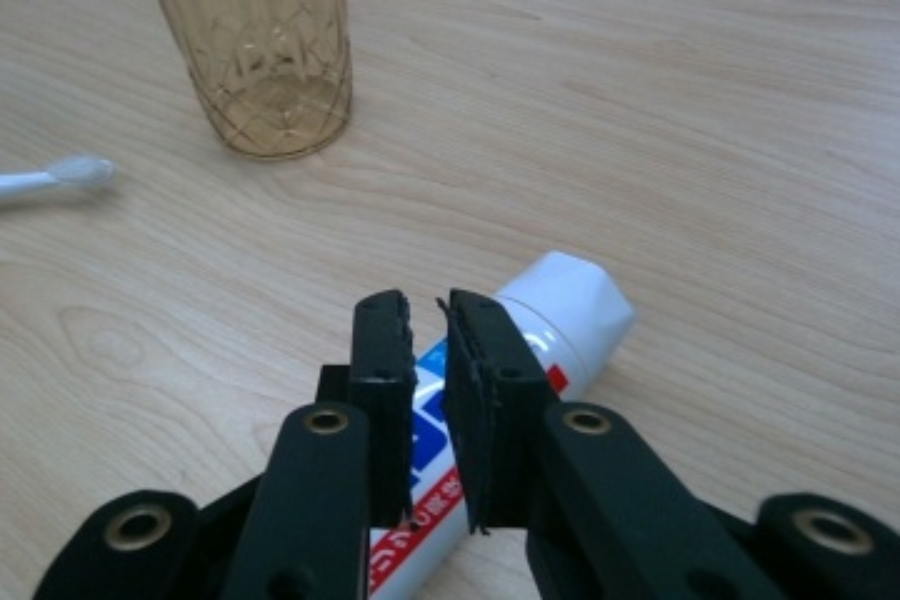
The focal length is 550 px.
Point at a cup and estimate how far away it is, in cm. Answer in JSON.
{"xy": [263, 48], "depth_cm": 21.5}
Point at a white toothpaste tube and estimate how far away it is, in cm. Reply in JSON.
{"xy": [568, 308], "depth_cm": 15.1}
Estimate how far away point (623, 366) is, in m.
0.181
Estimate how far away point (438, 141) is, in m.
0.254
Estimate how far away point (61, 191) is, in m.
0.252
